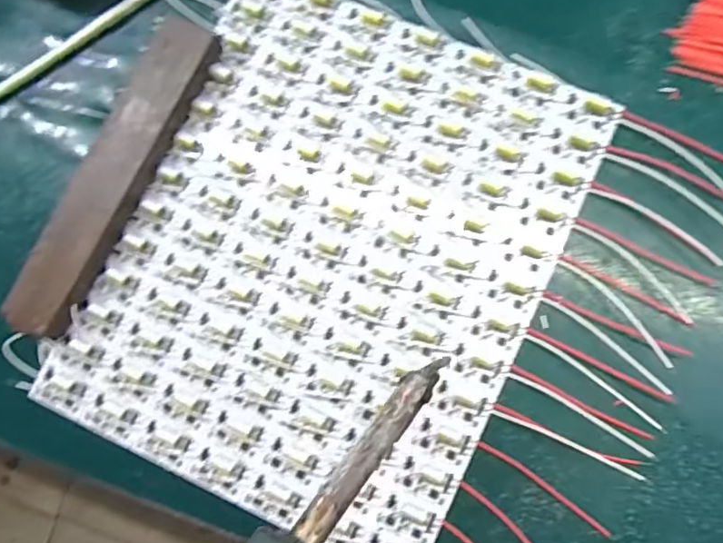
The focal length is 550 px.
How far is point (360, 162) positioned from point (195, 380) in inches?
6.16

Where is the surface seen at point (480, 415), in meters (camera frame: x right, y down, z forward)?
(0.065, 0.079, 0.294)

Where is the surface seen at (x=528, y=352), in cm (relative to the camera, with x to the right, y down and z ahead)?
(9.1, 4.5, 29.6)

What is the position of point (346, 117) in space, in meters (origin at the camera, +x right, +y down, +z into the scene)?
(-0.008, -0.089, 0.331)

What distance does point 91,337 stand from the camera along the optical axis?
1.073ft

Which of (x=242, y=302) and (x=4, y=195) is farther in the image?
(x=4, y=195)

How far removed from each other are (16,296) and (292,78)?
20.1cm

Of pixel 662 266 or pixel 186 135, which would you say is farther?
pixel 186 135

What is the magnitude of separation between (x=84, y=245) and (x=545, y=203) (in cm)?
25.8

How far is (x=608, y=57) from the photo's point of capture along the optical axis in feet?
1.048

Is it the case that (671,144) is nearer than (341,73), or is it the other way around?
(671,144)

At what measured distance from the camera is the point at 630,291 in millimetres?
295

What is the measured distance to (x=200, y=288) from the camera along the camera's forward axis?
0.325m

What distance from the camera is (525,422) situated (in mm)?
290

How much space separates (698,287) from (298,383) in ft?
0.737

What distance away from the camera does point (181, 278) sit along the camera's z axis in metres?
0.328

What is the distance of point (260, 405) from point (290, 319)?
0.168 ft

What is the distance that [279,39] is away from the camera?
0.344 metres

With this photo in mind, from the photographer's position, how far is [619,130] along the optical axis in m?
0.311

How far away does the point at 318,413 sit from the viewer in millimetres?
301

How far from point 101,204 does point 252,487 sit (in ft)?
0.585
